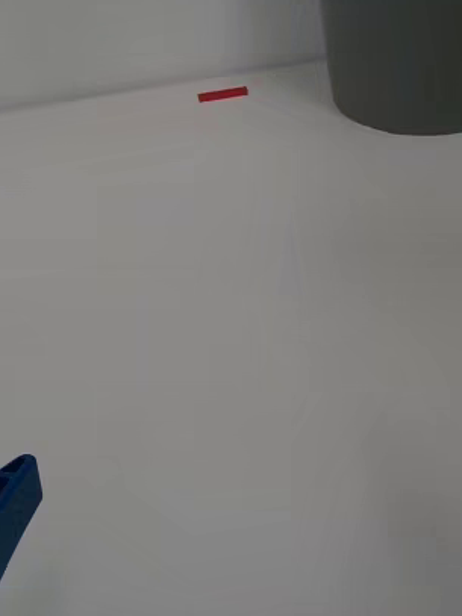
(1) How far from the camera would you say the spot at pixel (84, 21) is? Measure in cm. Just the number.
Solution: 54
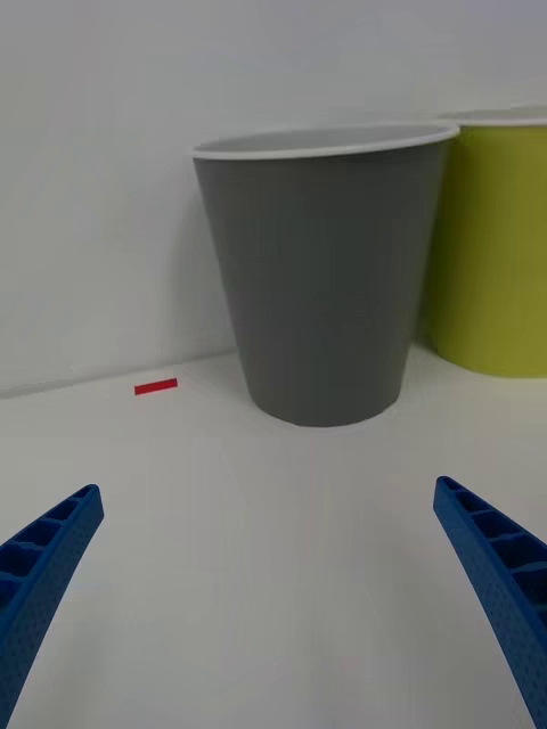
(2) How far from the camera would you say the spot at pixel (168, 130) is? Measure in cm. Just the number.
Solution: 41
